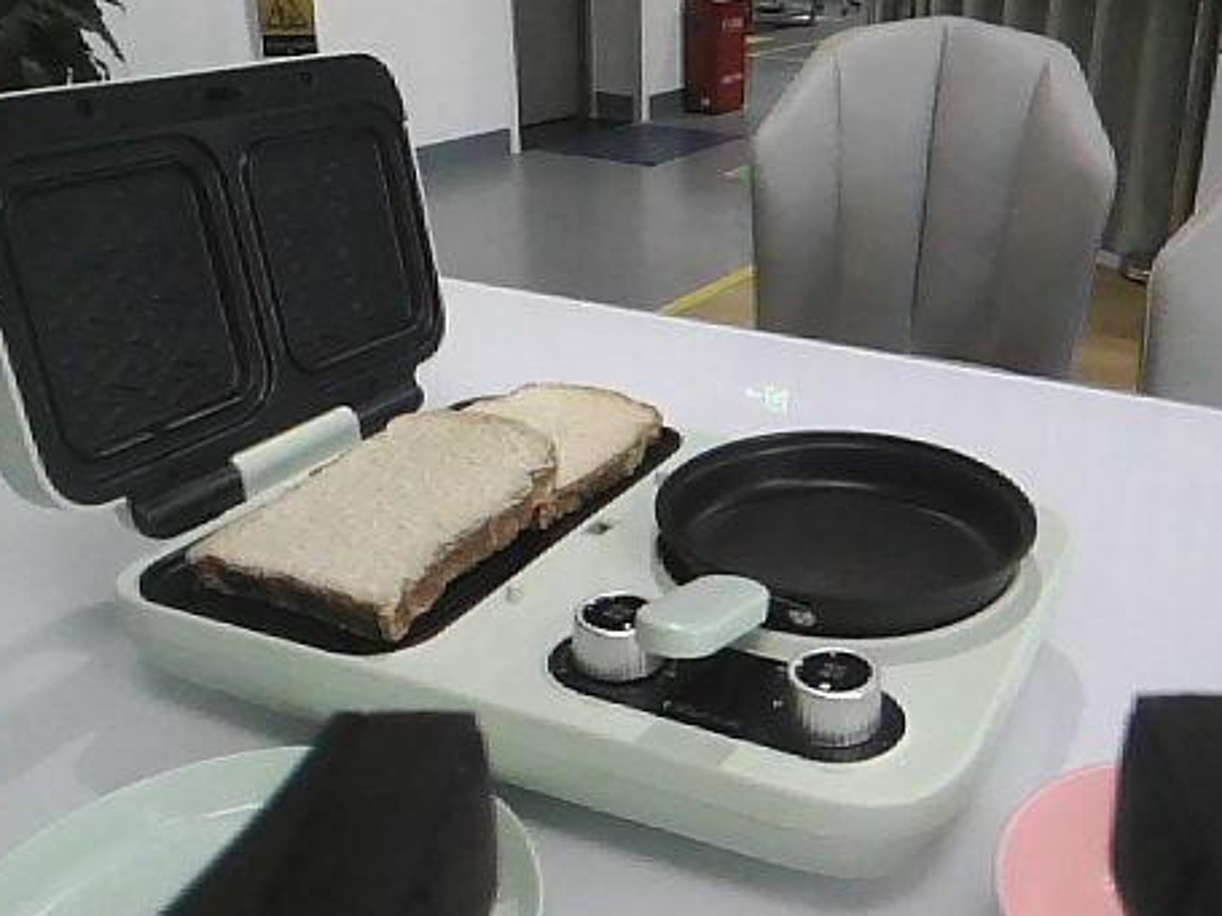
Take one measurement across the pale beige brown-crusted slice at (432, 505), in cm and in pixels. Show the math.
True span ≈ 13.2 cm
Endpoints: (278, 603), (544, 436)
Span in the image = √((544 − 278)² + (603 − 436)²) = 314 px
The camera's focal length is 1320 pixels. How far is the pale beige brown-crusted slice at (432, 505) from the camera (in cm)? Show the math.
Distance from the camera = focal length × true span / span in the image = 1320 × 13.2 / 314 = 55.5 cm
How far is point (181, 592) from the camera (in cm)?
52.7
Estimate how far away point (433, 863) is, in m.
0.088
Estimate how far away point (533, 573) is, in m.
0.541
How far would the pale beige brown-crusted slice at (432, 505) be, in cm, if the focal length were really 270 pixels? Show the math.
Distance from the camera = focal length × true span / span in the image = 270 × 13.2 / 314 = 11.4 cm
